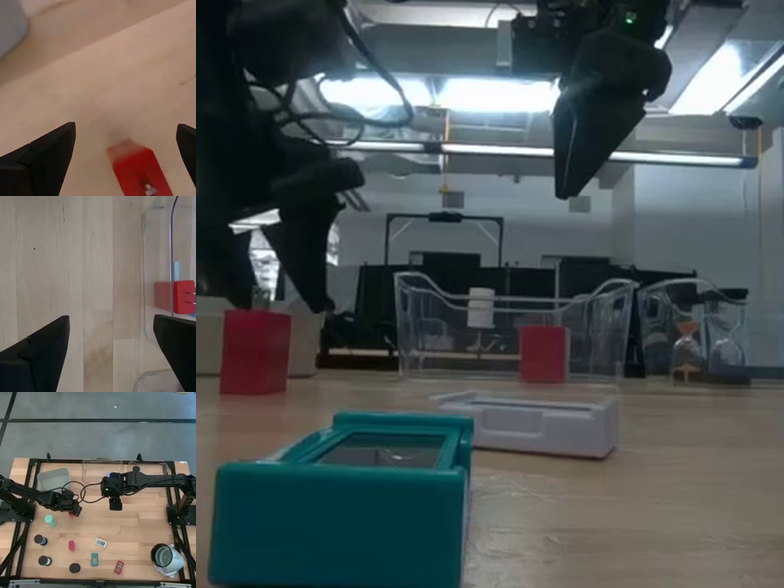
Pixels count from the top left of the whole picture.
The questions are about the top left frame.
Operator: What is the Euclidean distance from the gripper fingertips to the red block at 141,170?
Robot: 2.6 cm
